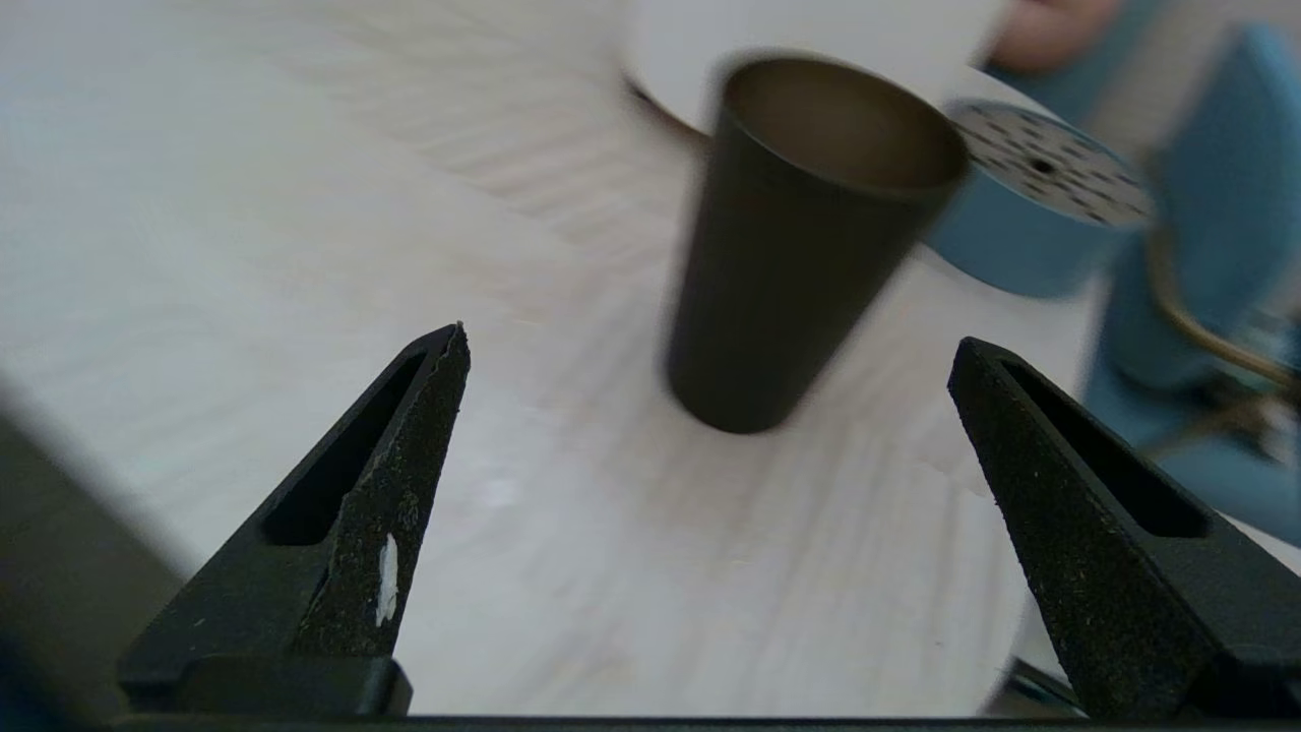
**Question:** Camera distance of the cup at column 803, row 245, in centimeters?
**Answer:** 19.0 cm from the camera.

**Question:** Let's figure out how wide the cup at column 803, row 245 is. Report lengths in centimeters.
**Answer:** I'd estimate 6.5 cm.

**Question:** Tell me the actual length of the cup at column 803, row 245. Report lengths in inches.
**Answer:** It's 5.1 in long.

